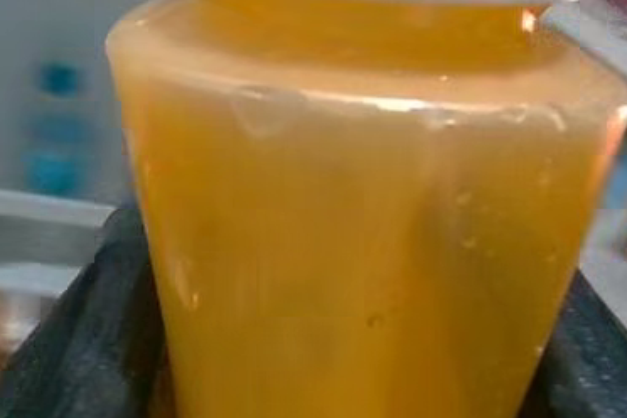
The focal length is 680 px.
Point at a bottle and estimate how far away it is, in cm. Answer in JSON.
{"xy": [363, 376], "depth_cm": 6.0}
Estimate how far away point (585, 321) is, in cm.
6.3
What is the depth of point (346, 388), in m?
0.060
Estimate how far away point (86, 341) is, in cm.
6.0
